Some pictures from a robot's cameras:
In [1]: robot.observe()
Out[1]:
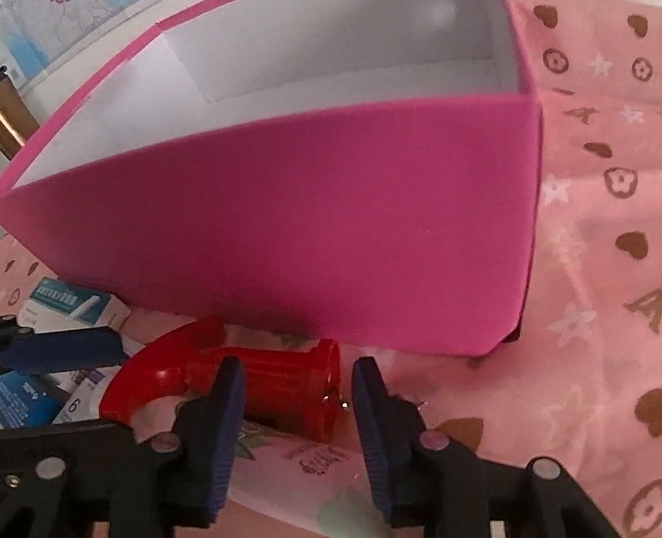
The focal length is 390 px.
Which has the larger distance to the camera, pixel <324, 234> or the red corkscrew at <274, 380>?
The red corkscrew at <274, 380> is further.
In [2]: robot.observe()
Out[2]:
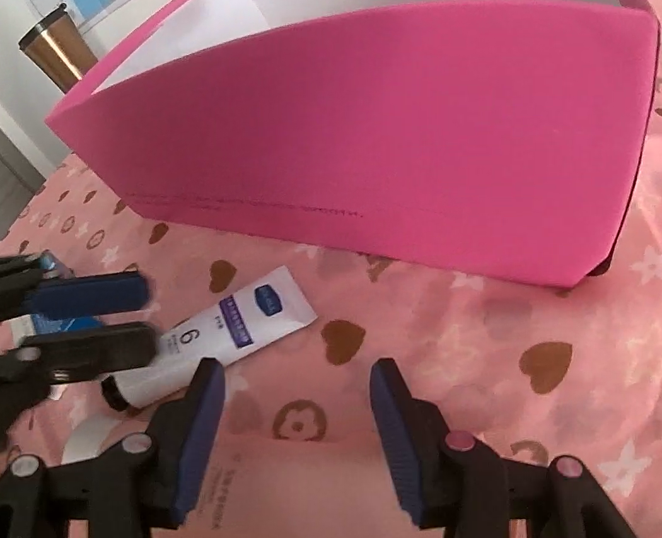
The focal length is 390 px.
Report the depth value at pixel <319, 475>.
Depth: 0.102m.
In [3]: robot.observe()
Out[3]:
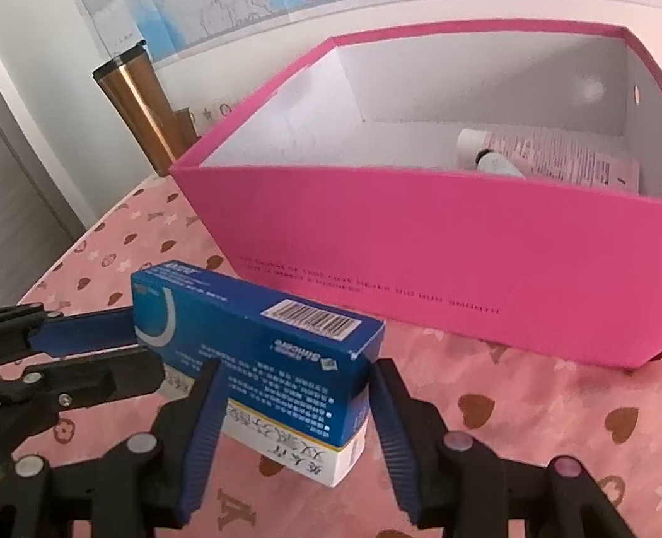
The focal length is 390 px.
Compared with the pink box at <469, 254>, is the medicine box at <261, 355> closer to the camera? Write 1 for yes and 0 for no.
1
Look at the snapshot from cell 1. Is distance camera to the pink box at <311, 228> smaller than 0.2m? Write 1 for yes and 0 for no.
1
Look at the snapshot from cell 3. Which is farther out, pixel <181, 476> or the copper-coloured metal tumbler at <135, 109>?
the copper-coloured metal tumbler at <135, 109>
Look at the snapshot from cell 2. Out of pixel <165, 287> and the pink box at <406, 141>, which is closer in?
That would be the pink box at <406, 141>.
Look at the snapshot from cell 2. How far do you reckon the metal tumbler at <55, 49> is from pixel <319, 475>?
It comes to 0.551m.
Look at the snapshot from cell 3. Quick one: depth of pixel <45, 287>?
0.384m from the camera.
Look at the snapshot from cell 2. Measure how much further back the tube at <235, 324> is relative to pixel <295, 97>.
Around 0.051m deeper.
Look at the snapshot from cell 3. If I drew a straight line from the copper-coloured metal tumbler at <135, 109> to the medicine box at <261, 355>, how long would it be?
roughly 0.468m
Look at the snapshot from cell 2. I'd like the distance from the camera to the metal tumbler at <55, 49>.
Depth: 0.350m.
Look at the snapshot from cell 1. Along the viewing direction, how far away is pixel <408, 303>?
Close to 0.115m.
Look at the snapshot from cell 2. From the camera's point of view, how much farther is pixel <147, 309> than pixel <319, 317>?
It's 0.040m deeper.
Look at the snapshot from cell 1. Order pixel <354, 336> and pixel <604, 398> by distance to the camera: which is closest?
Pixel <604, 398> is closer.
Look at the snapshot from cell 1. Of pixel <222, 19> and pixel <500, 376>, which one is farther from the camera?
Pixel <222, 19> is further.
